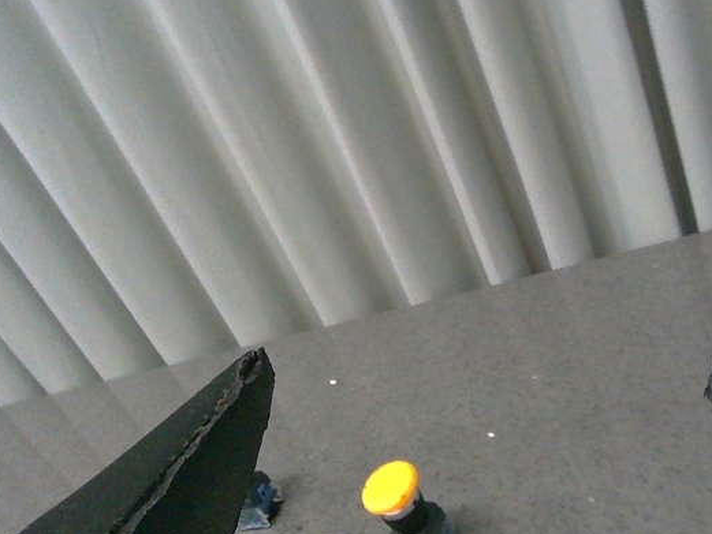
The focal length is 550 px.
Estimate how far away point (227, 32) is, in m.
0.599
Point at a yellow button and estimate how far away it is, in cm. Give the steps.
Position in the image: (392, 486)
Edges: (363, 497), (418, 478)
Size in pixels = √((418 - 363)² + (497 - 478)²) = 58 px
Actual size ≈ 3.7 cm
Depth = focal length · actual size / size in pixels = 550 · 3.7 / 58 = 35.1 cm
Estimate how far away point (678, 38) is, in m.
0.545
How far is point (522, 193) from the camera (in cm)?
65.5
